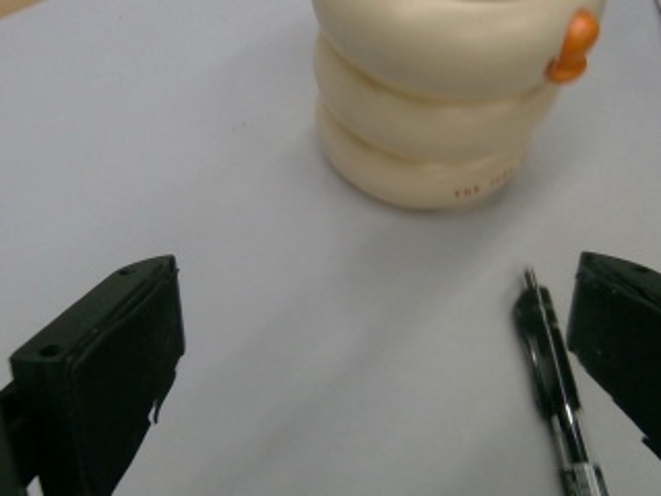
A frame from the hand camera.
[request] Depth of the spot at pixel 38,296 from the viewer?
A) 0.134m
B) 0.192m
[reply] B) 0.192m
[request] Report the depth difference of the spot at pixel 191,141 with respect to the spot at pixel 571,387.
A) 0.148m
B) 0.016m
C) 0.071m
D) 0.034m
[reply] C) 0.071m
[request] what is distance of the spot at pixel 610,432 to the camera
A) 0.100m
B) 0.165m
[reply] B) 0.165m
[request] Between the spot at pixel 71,44 and the spot at pixel 269,346, which is nearer the lens?
A) the spot at pixel 71,44
B) the spot at pixel 269,346
[reply] B) the spot at pixel 269,346
[request] Tell me the distance from the camera to the spot at pixel 345,184.
A) 0.116m
B) 0.221m
[reply] B) 0.221m
